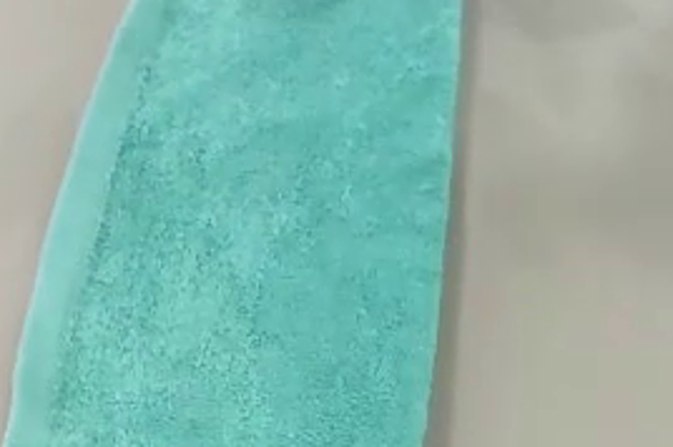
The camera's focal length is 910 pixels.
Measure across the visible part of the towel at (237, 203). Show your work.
Physical span ≈ 18.3 cm
Edges: (64, 183), (446, 227)
Apparent span = √((446 - 64)² + (227 - 183)²) = 385 px
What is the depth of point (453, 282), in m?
0.399
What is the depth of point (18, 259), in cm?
40.9
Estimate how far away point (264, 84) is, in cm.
44.9
